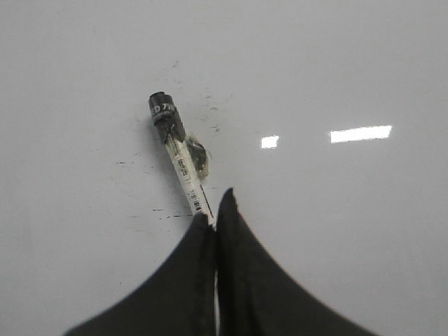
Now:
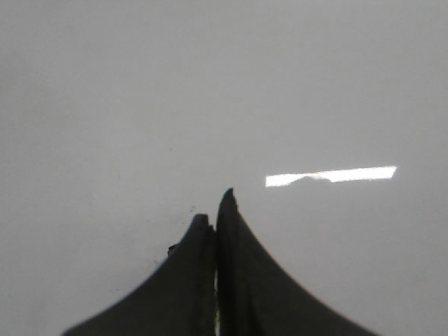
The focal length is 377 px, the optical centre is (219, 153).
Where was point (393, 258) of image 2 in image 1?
[391, 108]
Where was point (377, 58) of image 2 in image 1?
out of view
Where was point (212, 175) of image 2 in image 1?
[196, 26]
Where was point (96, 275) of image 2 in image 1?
[74, 134]
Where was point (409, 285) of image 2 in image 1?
[408, 136]
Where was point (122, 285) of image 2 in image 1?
[102, 144]
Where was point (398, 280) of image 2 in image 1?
[395, 131]
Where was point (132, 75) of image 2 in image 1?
out of view
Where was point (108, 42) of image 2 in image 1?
out of view
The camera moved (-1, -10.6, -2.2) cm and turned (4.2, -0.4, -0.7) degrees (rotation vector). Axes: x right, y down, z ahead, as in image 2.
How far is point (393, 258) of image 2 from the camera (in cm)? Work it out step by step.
Match in image 1: (391, 108)
Lens distortion: small
With the camera's turn undone = (391, 108) rotated by (-4.2, 0.4, 0.7) degrees = (394, 138)
Disparity in y = 138 - 258 = -120 px
Pixels from centre = 138 - 153 = -15 px
Depth = (focal length * move down - pixels from centre * move ahead) / disparity = (377 * (-10.6) - (-15) * (-2.2)) / (-120) = (-3996.2 - 33) / (-120) = -4029.2 / (-120) = 33.6 cm
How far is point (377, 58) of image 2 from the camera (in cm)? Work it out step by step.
Match in image 1: out of view, so can't triangulate
Estimated depth ≈ 35.9 cm
